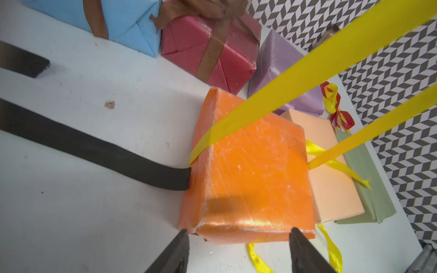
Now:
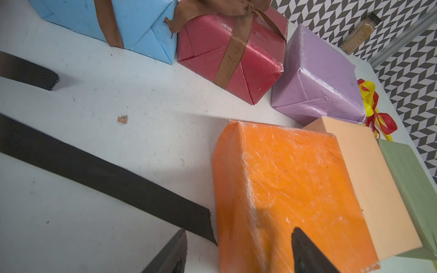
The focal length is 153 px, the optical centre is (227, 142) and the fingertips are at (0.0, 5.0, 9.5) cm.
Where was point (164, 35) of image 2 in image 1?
[148, 30]
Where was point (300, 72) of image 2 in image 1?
[270, 71]
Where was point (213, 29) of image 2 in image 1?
[195, 28]
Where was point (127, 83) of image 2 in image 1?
[113, 72]
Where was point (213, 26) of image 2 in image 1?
[194, 26]
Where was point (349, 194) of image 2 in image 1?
[302, 173]
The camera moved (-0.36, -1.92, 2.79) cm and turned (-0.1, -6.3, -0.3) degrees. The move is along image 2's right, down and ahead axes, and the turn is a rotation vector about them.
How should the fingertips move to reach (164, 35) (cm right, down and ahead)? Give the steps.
Match in image 1: (148, 30)
Lens distortion: small
Corrected for the turn = (148, 30) rotated by (0.1, 6.3, 0.3) degrees = (169, 35)
Disparity in x = 169 - 164 = 5 px, too small to triangulate
Depth by eye ≈ 18.5 cm
Right of the camera ≈ -7.7 cm
Down from the camera ≈ -12.2 cm
From the fingertips = (right, down, depth) - fingertips = (-7.7, -12.2, 18.5) - (0.0, 5.0, 9.5) = (-7.7, -17.2, 9.0) cm
Between the fingers? no
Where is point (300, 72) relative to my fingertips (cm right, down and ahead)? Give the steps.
Match in image 1: (270, 71)
Lens distortion: small
Corrected for the turn = (270, 71) rotated by (0.1, 6.3, 0.3) degrees = (289, 68)
Disparity in x = 289 - 300 = -11 px
Pixels from centre = 289 - 227 = 62 px
Depth = (focal length · move right - pixels from centre · move ahead) / disparity = (153 · (-0.36) - 62 · 2.79) / (-11) = (-55.08 - 172.98) / (-11) = -228.06 / (-11) = 20.7 cm
Right of the camera ≈ 9.8 cm
Down from the camera ≈ -8.9 cm
From the fingertips = (right, down, depth) - fingertips = (9.8, -8.9, 20.7) - (0.0, 5.0, 9.5) = (9.8, -13.9, 11.2) cm
Between the fingers? no
